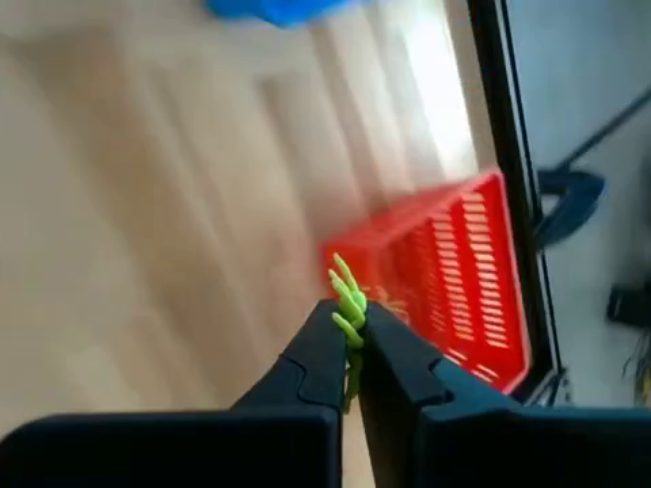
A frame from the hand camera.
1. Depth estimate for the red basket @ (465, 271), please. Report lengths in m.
0.307
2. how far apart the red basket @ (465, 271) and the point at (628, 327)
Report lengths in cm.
309.7
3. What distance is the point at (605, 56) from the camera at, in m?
2.289
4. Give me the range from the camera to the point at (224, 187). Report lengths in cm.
21.6
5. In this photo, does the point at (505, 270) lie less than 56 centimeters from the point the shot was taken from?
Yes.
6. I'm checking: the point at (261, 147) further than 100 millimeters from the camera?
Yes.
